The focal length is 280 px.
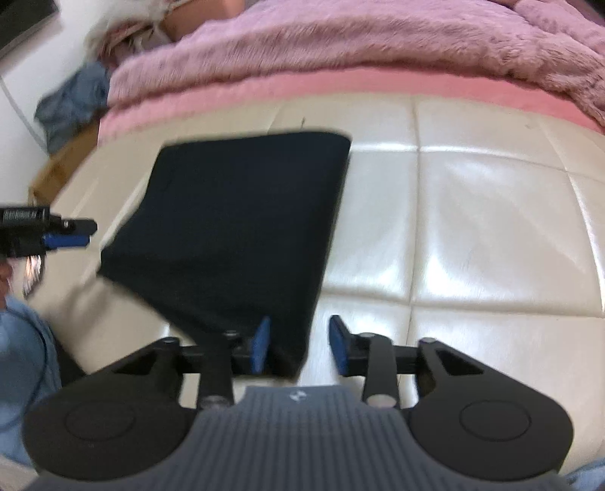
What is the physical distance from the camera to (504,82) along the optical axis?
312 millimetres

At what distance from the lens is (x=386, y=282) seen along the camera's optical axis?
208 mm

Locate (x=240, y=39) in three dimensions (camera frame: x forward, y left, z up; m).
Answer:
(0.416, 0.112, 0.410)

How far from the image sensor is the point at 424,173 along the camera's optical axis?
0.254m

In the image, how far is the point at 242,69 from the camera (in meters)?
0.449

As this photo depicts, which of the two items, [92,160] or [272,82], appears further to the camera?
[92,160]

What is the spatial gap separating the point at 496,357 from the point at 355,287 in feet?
0.398

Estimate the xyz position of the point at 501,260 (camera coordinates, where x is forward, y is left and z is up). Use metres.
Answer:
(0.187, -0.162, -0.004)

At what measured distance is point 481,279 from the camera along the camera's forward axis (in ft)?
0.608

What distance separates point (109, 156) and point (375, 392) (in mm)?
706

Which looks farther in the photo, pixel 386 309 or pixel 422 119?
pixel 422 119

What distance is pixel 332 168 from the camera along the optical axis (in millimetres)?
264

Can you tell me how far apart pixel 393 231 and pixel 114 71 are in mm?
1808

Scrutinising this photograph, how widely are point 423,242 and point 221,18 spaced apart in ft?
6.435

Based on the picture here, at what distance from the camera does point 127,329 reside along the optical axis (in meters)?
0.249

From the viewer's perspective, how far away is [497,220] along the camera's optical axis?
0.206 metres
